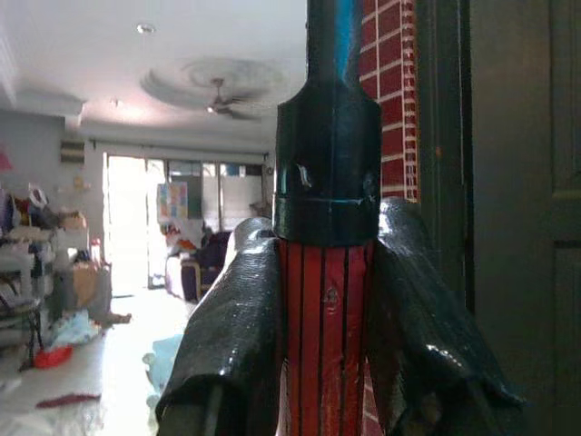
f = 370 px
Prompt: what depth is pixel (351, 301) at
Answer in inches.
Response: 2.9 inches

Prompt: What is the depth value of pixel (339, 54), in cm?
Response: 6.5 centimeters

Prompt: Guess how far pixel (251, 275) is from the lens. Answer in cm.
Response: 6.7 centimeters

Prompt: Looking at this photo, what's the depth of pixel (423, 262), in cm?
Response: 6.9 centimeters

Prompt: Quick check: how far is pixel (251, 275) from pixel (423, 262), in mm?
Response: 32 millimeters

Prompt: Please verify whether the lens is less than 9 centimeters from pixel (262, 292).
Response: yes

